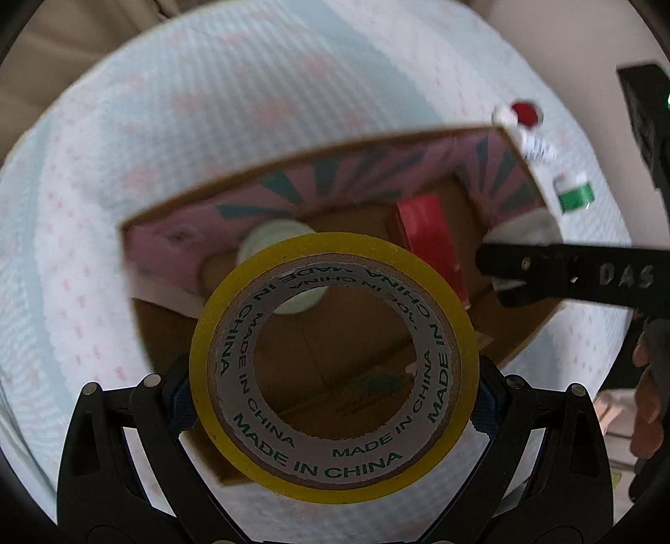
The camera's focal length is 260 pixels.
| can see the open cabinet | No |
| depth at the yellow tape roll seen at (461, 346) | 7.5 centimeters |
